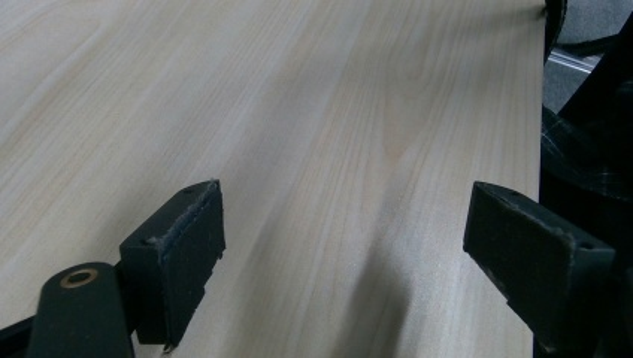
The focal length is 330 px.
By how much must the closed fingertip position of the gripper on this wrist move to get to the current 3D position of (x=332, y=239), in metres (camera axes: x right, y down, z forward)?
(-0.003, 0.017, 0.016)

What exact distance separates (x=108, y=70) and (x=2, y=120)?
4.6cm

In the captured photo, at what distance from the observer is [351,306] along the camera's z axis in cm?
11.9

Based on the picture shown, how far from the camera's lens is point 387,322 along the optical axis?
118mm

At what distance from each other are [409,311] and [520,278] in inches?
2.13

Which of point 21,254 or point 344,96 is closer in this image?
point 21,254

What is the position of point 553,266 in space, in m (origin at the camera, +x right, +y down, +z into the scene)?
(0.049, 0.018, 0.066)

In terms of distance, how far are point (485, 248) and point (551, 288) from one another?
0.82 inches

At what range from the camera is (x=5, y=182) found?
0.126 metres

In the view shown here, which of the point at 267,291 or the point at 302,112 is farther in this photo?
the point at 302,112

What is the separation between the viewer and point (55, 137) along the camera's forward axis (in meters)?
0.136

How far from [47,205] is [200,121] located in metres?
0.067

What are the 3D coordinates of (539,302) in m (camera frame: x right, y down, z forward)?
(0.048, 0.027, 0.070)

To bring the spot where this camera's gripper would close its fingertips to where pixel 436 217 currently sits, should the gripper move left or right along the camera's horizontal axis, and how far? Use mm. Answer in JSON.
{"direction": "right", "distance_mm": 42}

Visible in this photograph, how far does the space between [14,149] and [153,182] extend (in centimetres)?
5.9

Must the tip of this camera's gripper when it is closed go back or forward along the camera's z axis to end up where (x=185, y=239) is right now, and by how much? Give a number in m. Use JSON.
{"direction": "back", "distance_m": 0.042}

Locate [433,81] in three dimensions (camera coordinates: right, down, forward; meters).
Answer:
(0.062, -0.052, 0.170)

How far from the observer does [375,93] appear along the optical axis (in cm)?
16.3

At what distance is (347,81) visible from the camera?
0.164 m

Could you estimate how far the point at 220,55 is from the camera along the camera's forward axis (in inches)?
6.43

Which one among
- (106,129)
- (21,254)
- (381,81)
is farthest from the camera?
(381,81)

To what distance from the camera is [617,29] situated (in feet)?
3.941

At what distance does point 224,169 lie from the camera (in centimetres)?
13.7

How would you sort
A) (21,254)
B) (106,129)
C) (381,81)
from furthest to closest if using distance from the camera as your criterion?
(381,81) > (106,129) > (21,254)

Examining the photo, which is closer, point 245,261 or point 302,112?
point 245,261

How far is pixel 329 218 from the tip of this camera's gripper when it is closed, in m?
0.022
